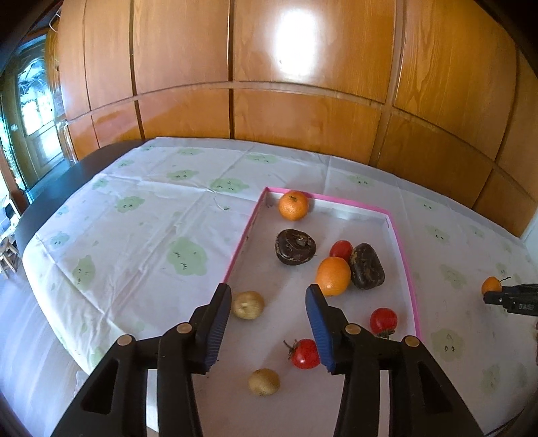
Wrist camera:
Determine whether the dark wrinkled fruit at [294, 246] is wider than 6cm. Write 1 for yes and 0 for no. 0
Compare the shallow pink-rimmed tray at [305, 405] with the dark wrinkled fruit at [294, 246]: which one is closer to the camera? the shallow pink-rimmed tray
